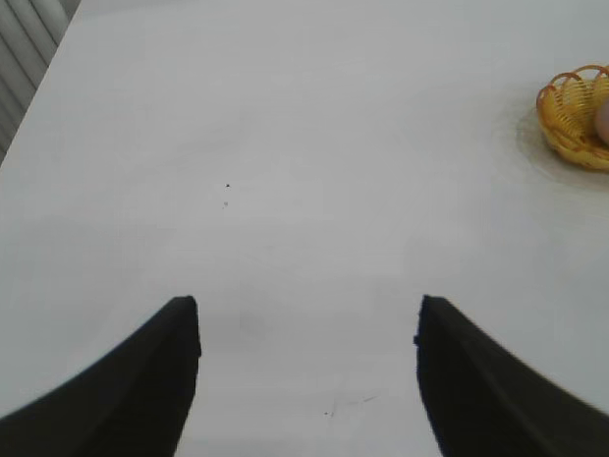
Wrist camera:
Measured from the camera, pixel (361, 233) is 40 cm away.
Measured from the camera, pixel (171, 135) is 46 cm away.
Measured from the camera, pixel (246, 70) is 51 cm away.
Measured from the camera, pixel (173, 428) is 11 cm away.
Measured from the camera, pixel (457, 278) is 38 cm away.
